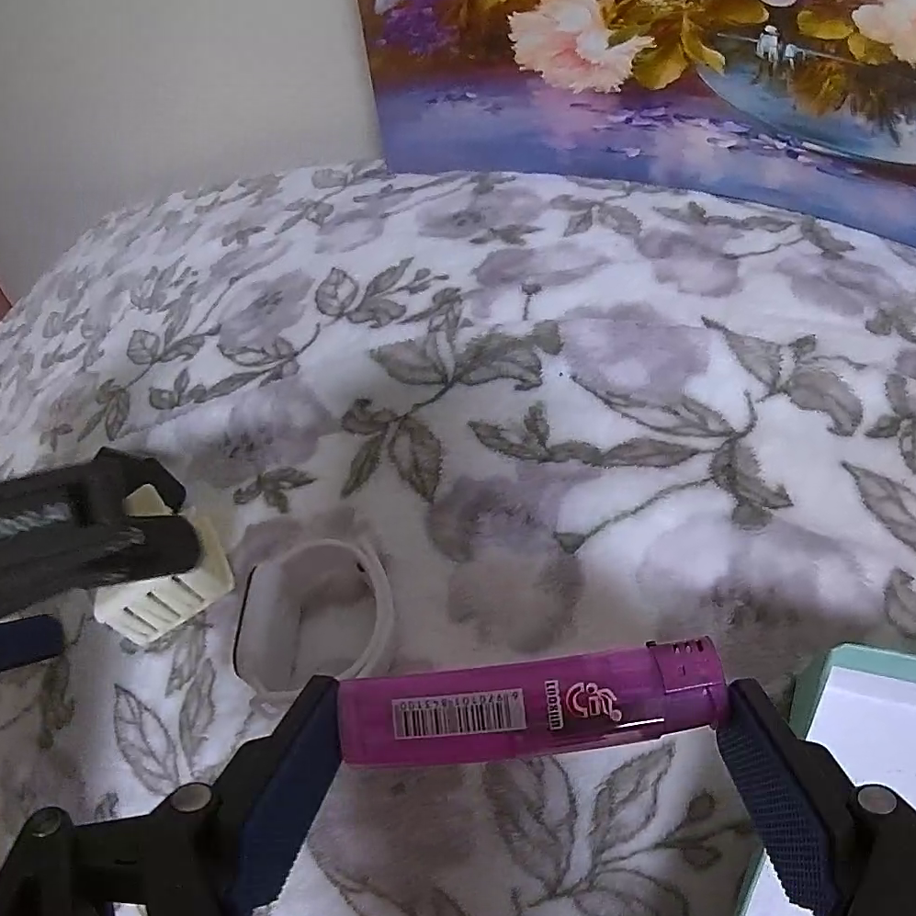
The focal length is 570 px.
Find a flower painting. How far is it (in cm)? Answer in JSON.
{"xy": [672, 62], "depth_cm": 23.3}
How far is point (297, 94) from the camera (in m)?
0.371
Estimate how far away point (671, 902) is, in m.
0.127
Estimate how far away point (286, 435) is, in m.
0.229
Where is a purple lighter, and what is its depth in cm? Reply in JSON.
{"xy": [591, 700], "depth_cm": 10.7}
